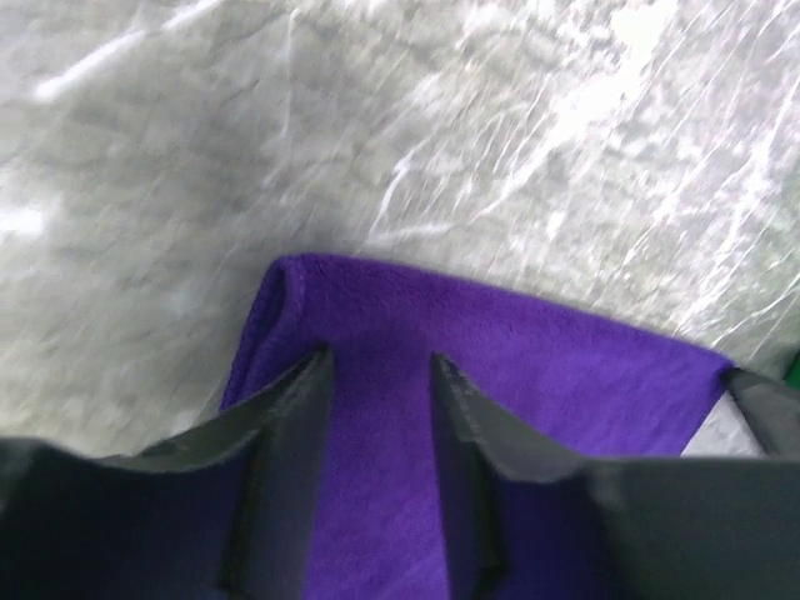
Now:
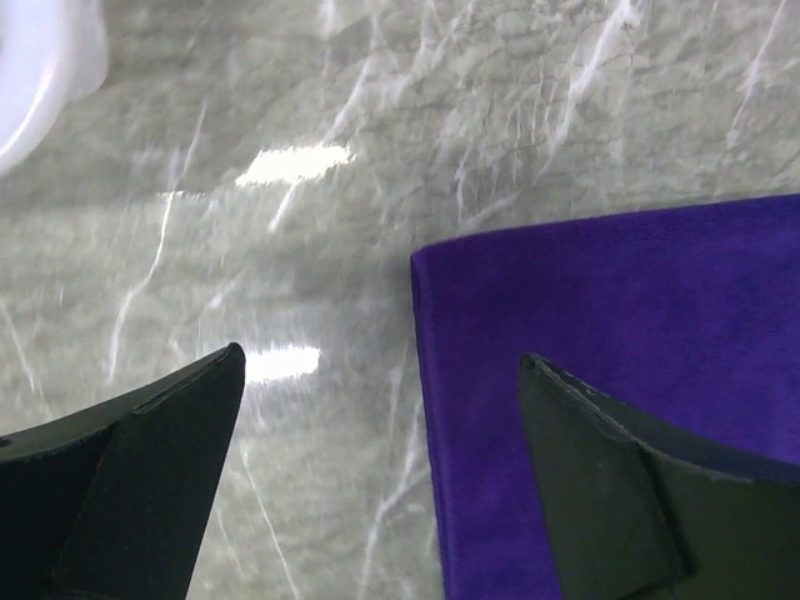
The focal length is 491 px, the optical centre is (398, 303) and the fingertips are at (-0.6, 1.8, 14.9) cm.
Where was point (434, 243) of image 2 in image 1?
[325, 250]
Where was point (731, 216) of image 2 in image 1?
[604, 336]
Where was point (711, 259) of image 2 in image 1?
[571, 369]
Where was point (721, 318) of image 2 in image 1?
[548, 424]
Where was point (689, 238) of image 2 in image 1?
[570, 346]
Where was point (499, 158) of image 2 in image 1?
[453, 170]
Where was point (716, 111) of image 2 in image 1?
[633, 226]
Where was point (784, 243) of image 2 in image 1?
[617, 371]
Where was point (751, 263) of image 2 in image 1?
[590, 380]
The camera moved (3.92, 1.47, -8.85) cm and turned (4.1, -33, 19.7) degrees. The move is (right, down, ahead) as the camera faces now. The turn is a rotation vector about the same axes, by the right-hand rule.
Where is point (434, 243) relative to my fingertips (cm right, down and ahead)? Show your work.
In image 1: (325, 250)
Lens distortion: small
Corrected for the turn = (325, 250) rotated by (-4.1, 33, -19.7) degrees = (607, 261)
Parallax in x = 607 - 434 = 173 px
Pixels from centre = 607 - 398 = 209 px
Depth = (focal length × move right - pixels from centre × move ahead) / parallax = (491 × 3.92 - 209 × (-8.85)) / 173 = (1924.72 - (-1849.65)) / 173 = 3774.37 / 173 = 21.8 cm
Right of the camera = (x - centre x) × depth / focal length = (434 - 398) × 21.8 / 491 = 1.6 cm
Down from the camera = (y - centre y) × depth / focal length = (243 - 303) × 21.8 / 491 = -2.7 cm
From the fingertips = (right, down, depth) - fingertips = (1.6, -2.7, 21.8) - (-0.6, 1.8, 14.9) = (2.2, -4.5, 6.9) cm
Between the fingers? no
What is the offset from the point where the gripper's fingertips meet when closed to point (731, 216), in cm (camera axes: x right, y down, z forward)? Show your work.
In image 1: (604, 336)
Lens distortion: small
Corrected for the turn = (604, 336) rotated by (-4.1, 33, -19.7) degrees = (1120, 216)
Parallax in x = 1120 - 731 = 389 px
Pixels from centre = 1120 - 398 = 722 px
Depth = (focal length × move right - pixels from centre × move ahead) / parallax = (491 × 3.92 - 722 × (-8.85)) / 389 = (1924.72 - (-6389.7)) / 389 = 8314.42 / 389 = 21.4 cm
Right of the camera ≈ 14.8 cm
Down from the camera ≈ -3.8 cm
From the fingertips = (right, down, depth) - fingertips = (14.8, -3.8, 21.4) - (-0.6, 1.8, 14.9) = (15.4, -5.6, 6.5) cm
Between the fingers? no
